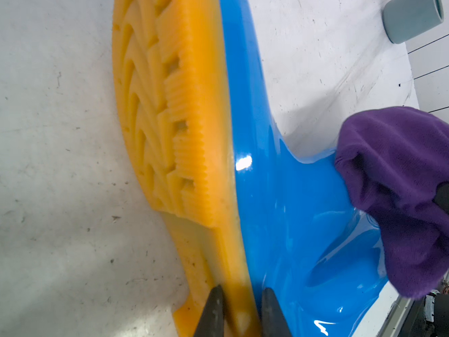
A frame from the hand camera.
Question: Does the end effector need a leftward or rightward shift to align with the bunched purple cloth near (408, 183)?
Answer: right

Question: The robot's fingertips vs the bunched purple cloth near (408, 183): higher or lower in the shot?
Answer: lower

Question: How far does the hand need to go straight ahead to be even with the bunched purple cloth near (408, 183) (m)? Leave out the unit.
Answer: 0.082

